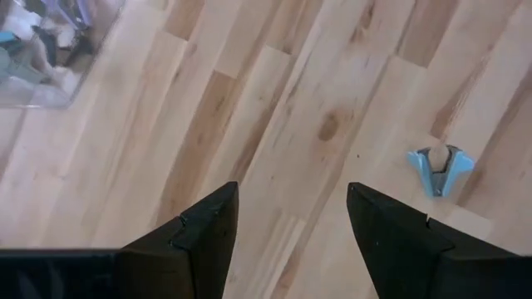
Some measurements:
For alignment with the light-blue claw-shaped staple remover @ <438, 181>, the direction of travel is right.
The forward distance from the fingertips along the gripper's pointing direction to the light-blue claw-shaped staple remover @ <438, 181> is 15 centimeters.
